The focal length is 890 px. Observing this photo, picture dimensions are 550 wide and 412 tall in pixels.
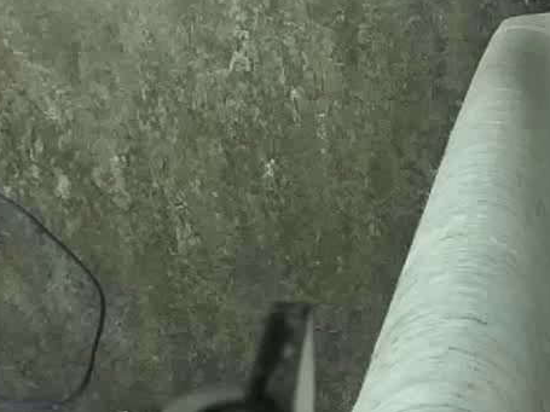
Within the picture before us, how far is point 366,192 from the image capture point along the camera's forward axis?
56.81 inches

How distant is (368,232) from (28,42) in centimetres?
65.1

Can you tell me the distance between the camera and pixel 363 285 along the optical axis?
4.961 ft

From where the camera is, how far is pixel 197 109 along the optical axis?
1.487m

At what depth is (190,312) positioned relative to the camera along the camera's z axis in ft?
5.431

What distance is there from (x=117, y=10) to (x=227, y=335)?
604 millimetres

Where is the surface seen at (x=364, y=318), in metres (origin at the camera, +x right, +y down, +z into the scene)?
(0.157, 0.196, 1.536)

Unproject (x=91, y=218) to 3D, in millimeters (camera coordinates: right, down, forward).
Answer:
(-326, 22, 1645)

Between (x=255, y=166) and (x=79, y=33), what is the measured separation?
1.179 feet

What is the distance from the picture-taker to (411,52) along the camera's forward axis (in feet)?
4.357

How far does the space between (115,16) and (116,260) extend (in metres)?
0.450

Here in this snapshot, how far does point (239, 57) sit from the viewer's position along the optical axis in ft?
4.676

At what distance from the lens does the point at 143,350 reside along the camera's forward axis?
5.674 ft

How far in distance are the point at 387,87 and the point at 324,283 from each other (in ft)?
1.224

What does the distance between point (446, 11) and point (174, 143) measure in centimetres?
51.5

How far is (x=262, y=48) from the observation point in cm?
140.7

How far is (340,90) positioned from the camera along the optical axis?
139.0cm

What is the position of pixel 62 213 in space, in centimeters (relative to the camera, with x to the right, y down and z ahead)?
(-38.1, 1.4, 166.2)
